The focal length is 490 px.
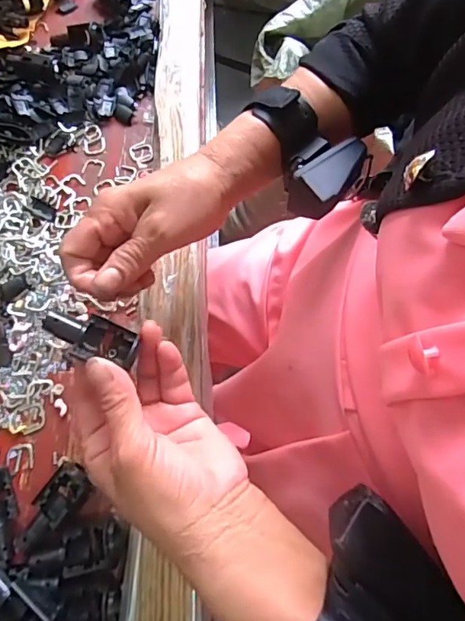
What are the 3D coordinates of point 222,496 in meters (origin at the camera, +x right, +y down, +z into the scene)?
(-0.006, 0.085, 0.270)

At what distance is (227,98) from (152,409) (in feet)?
3.340

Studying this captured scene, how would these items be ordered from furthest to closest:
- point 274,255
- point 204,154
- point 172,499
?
point 274,255, point 204,154, point 172,499

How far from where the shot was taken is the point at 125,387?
27.0 centimetres

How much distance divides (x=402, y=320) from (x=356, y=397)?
0.367 ft

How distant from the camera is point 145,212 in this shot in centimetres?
27.8

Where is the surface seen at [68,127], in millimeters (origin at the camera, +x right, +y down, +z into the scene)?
(-156, -176, 439)

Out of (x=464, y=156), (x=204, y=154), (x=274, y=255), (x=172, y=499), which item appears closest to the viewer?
(x=464, y=156)

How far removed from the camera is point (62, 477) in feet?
1.165

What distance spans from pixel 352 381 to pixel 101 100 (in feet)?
1.113

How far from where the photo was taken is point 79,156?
436 millimetres

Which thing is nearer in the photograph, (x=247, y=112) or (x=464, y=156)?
(x=464, y=156)

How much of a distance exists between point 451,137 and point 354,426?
180 millimetres

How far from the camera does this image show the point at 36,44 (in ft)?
1.560

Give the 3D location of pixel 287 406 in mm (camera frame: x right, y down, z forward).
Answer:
(38, 61, 376)

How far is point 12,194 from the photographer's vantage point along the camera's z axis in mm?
424

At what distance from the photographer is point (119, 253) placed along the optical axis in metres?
0.282

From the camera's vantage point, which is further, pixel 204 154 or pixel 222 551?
pixel 204 154

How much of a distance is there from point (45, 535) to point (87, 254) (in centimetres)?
18.2

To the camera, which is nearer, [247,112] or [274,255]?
[247,112]

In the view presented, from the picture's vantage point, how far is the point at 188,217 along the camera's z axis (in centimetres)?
28.1

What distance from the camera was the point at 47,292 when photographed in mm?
398

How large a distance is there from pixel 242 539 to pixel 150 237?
0.155 metres
